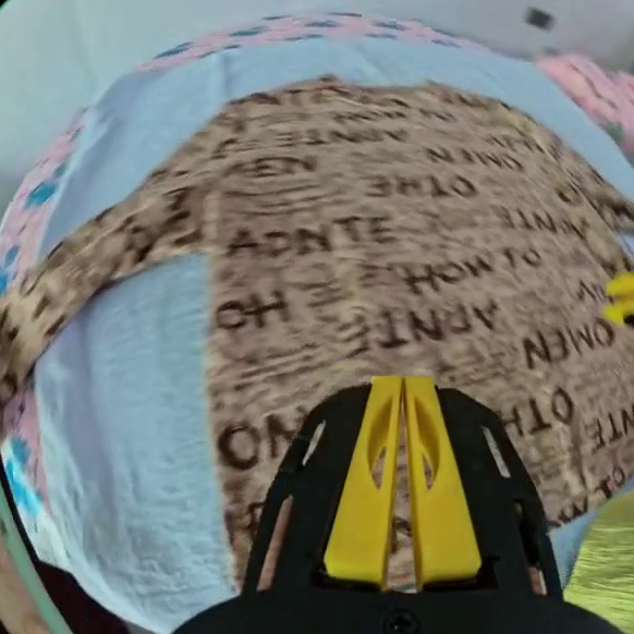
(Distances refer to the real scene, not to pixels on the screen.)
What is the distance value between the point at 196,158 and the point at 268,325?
1.151ft

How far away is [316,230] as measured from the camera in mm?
426

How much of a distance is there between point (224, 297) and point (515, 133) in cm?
69.9

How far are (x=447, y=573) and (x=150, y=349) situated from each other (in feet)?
1.336

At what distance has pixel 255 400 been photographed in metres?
0.334

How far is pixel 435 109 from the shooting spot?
57.6 cm

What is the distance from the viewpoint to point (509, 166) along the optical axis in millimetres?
510

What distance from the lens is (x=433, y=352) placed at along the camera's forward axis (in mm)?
353

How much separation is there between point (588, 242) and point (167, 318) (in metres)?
0.726

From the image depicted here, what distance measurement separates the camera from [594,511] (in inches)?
9.79

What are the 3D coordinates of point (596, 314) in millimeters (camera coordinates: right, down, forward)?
(459, -31, 378)

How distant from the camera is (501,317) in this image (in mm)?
373

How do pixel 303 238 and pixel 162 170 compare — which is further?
pixel 162 170

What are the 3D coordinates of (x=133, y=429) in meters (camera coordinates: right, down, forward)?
(-0.232, 0.121, 0.334)

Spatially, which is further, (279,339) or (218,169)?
(218,169)

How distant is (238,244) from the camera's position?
1.268ft

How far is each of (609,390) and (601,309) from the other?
146mm

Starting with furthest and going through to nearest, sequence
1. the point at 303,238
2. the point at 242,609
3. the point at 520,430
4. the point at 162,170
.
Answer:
the point at 162,170
the point at 303,238
the point at 520,430
the point at 242,609

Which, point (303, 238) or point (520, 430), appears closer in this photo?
point (520, 430)

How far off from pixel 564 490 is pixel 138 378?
1.889 ft

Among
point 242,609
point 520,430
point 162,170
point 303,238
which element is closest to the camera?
point 242,609

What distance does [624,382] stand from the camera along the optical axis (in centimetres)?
32.6

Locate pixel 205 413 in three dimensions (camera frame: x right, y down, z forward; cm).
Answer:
(-13.3, 10.4, 34.0)
